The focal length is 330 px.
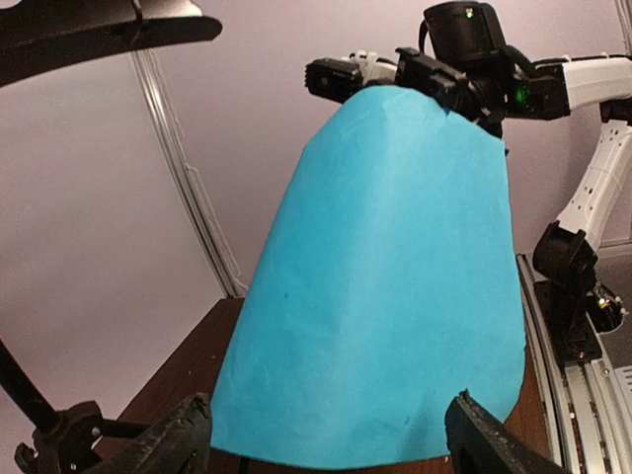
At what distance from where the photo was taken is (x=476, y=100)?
0.241m

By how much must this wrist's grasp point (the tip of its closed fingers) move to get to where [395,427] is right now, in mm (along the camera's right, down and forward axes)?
(23, 9, 7)

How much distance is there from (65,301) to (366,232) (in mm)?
598

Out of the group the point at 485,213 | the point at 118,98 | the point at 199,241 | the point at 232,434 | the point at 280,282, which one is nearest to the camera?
the point at 232,434

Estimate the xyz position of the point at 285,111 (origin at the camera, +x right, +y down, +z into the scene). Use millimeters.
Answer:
(-80, -275, 632)

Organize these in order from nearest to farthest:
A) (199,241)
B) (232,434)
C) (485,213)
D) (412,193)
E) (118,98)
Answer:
(232,434) → (412,193) → (485,213) → (118,98) → (199,241)

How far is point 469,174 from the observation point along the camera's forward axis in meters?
0.172

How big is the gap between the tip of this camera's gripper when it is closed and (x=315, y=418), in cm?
0.4

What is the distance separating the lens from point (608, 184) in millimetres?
326

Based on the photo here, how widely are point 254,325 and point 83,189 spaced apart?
623 mm

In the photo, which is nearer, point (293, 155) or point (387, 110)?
point (387, 110)

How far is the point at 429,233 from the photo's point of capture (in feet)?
0.455

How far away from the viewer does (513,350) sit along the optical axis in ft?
0.456

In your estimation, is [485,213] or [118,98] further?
[118,98]

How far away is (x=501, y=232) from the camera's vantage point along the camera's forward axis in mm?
168

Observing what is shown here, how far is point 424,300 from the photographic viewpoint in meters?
0.125

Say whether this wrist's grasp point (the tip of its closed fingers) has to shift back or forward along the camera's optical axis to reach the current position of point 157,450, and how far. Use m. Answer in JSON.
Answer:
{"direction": "back", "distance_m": 0.032}

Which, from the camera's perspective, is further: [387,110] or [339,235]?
[387,110]

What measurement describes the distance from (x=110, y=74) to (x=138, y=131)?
0.161 m

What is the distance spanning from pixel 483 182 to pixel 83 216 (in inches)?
25.92

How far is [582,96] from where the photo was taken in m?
0.270

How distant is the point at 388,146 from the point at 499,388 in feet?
0.408

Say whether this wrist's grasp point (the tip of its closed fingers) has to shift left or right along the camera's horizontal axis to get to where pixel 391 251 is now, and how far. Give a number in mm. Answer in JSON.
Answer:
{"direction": "right", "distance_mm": 25}

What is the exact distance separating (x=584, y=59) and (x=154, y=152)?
33.22 inches

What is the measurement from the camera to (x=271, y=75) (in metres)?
0.605

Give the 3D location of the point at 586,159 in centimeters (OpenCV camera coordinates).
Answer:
(49.4, -16.6, 48.2)

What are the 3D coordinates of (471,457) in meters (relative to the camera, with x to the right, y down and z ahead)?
(0.041, 0.059, 0.073)
